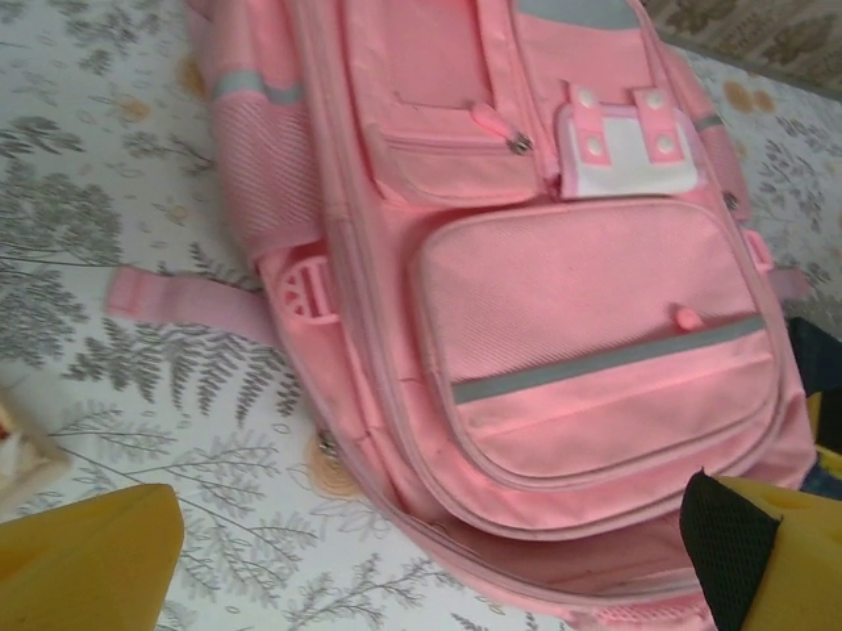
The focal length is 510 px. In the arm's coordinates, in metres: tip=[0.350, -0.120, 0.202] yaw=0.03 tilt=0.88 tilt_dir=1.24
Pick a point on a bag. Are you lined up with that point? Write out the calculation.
Bag: pixel (553, 276)
Going straight down, the gripper lands at: (290, 504)
Error right in the image ≈ 0.120 m
Error up in the image ≈ 0.114 m
Image right, in the arm's axes = (cos(yaw), sin(yaw)) = (cos(0.03), sin(0.03)) = (1.000, 0.030)
Image up, in the arm's axes = (-sin(yaw), cos(yaw)) = (-0.030, 1.000)
Move = error right * image right + error up * image up = 0.120 * (1.000, 0.030) + 0.114 * (-0.030, 1.000) = (0.117, 0.118) m
New position = tip + move = (0.350, -0.120) + (0.117, 0.118) = (0.467, -0.002) m
Distance to move = sqrt(0.117^2 + 0.118^2) = 0.166 m
Lined up (within 0.02 m)? 0.166 >= 0.02, so no
